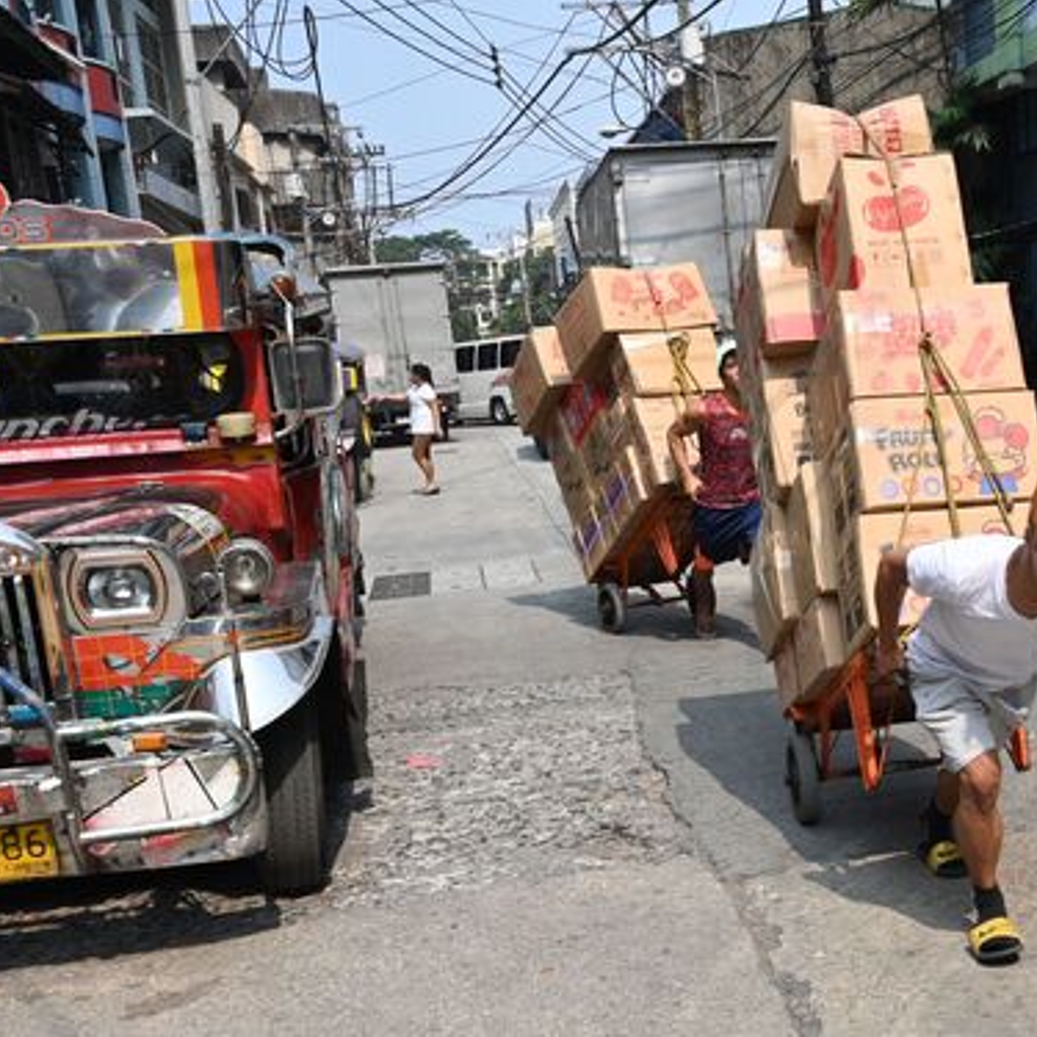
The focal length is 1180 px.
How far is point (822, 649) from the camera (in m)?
3.82
